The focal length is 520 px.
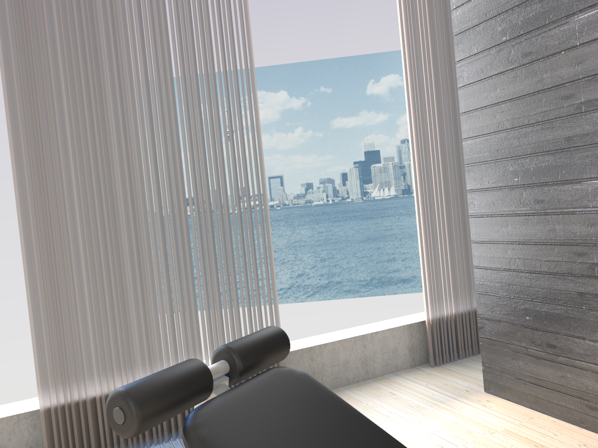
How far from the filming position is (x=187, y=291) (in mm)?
2436

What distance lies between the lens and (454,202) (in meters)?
3.12

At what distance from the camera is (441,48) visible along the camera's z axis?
10.2 feet

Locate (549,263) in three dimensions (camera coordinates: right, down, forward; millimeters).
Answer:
(1051, 168, 2176)

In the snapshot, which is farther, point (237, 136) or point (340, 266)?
point (340, 266)

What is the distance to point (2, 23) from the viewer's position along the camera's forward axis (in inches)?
83.2

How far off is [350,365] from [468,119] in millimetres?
1447

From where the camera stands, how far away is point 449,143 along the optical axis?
10.3ft

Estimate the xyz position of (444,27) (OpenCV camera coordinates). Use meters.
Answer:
(0.88, -1.18, 3.11)

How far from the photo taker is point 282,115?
31735mm

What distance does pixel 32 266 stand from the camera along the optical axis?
2167mm

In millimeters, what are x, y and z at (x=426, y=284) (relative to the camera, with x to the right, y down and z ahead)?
(740, 355, 3015)

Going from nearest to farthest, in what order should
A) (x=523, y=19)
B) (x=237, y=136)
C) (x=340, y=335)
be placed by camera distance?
(x=523, y=19)
(x=237, y=136)
(x=340, y=335)

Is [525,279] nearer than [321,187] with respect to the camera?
Yes

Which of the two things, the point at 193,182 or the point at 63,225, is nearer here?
the point at 63,225

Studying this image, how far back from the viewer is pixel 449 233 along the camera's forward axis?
310cm

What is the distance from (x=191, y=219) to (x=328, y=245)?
29.6 metres

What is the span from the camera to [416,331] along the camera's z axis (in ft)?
10.1

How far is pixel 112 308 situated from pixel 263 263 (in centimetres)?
3001

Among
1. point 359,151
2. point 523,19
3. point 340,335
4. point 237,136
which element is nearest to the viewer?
point 523,19

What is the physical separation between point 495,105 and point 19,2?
2086 millimetres

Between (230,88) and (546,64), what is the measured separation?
1396mm

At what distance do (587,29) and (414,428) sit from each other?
1.75 metres
